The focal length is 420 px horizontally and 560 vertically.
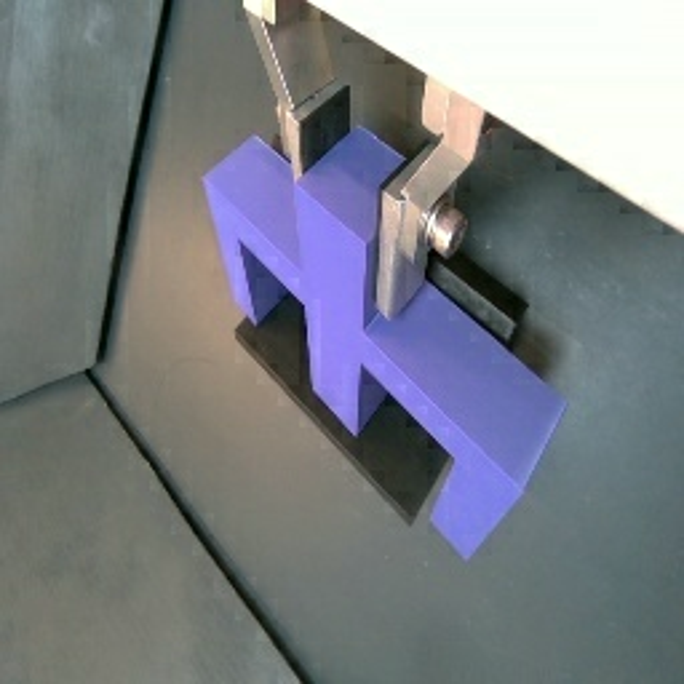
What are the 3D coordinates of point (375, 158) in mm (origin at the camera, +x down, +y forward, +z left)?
(-45, 138, -13)

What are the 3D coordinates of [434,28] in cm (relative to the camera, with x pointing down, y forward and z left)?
(-4.3, 7.5, -1.8)

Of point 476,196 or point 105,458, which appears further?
point 105,458

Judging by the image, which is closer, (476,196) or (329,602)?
(476,196)

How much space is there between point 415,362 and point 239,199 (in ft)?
0.305

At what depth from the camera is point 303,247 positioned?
148 millimetres

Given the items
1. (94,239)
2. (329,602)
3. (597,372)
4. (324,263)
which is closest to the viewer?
(324,263)

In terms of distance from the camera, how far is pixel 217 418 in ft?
0.989

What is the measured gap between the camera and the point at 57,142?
11.34 inches

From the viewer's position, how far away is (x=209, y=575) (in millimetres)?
308

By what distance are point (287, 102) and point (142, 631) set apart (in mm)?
297

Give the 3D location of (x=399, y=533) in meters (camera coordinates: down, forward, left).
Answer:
(0.082, 0.236, -0.037)

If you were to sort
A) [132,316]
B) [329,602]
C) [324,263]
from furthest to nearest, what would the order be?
[132,316] > [329,602] > [324,263]

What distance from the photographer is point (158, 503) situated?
12.96 inches

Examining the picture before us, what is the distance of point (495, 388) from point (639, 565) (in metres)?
0.108

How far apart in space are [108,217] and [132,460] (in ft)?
0.484

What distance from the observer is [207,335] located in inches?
11.67

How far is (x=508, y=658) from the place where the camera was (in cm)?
21.2

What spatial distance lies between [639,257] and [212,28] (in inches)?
9.94

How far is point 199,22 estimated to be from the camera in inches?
10.42

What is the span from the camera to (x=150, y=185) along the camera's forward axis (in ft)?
1.006

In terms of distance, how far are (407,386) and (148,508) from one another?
26.8cm

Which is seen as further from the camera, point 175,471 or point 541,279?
point 175,471
